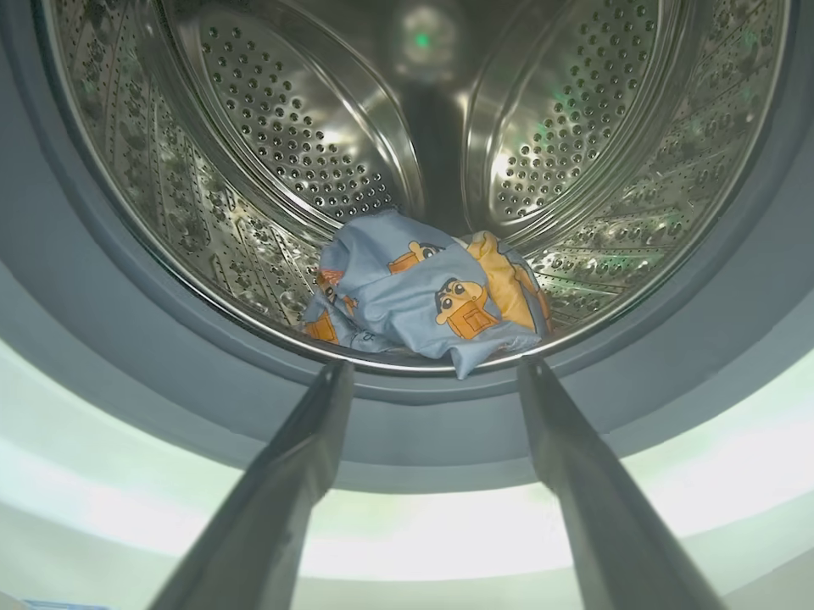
[request] Seen from the wrist camera, is moving the clothes at (426, 293) toward the grey gasket a move to the right or to the left? Answer in JSON.
[reply] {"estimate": "left"}
[request] If the robot picked up the clothes at (426, 293) and set it down at the grey gasket, would the object move farther from the camera or closer to the camera? Answer in JSON.
[reply] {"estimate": "closer"}
